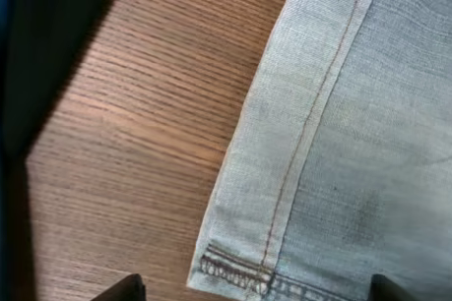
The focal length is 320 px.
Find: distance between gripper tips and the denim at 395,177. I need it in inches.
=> 3.8 inches.
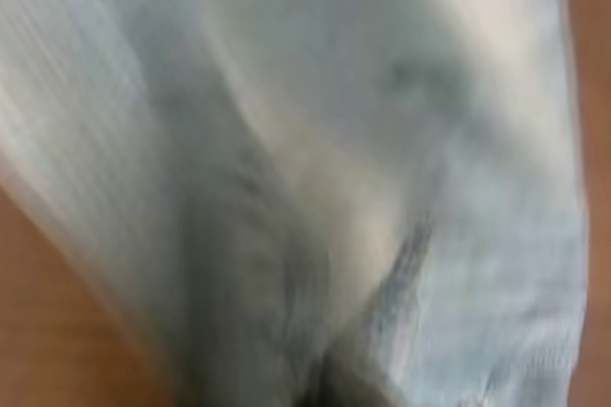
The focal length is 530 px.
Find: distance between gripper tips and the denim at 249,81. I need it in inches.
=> 6.7 inches.
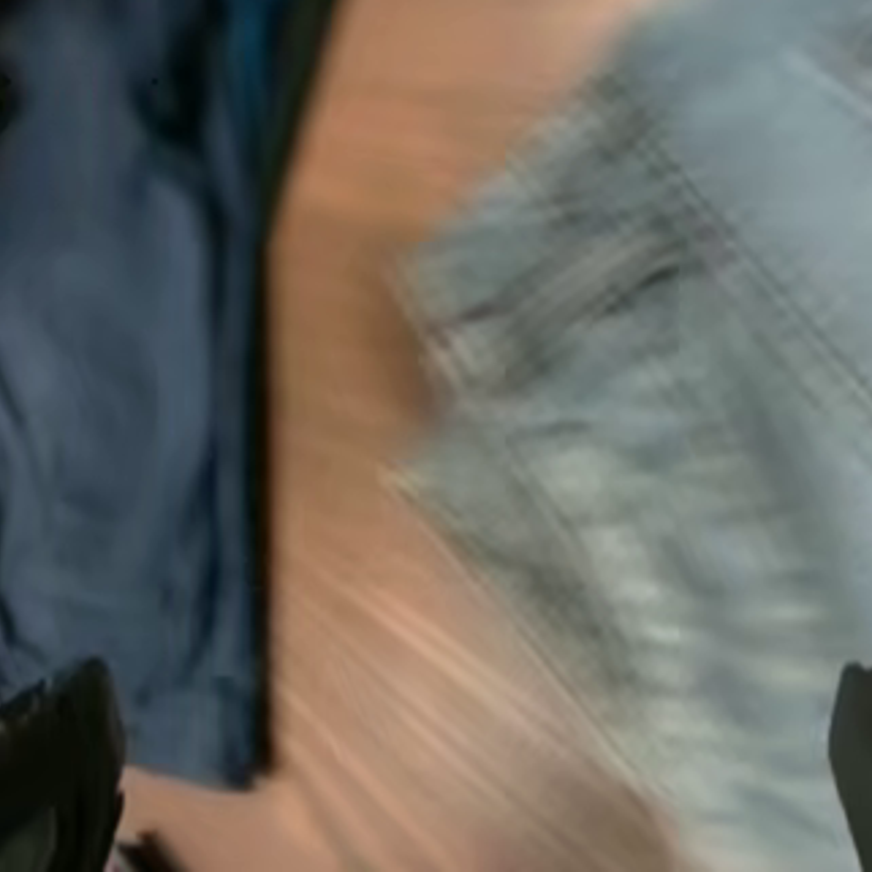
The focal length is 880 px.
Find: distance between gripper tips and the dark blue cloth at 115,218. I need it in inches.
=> 15.2 inches.
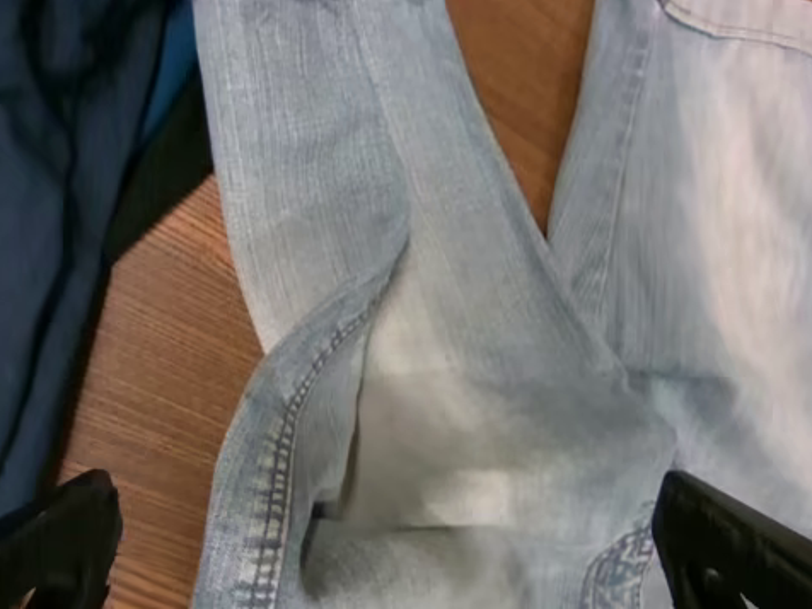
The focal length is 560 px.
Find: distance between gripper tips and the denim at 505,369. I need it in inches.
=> 5.7 inches.
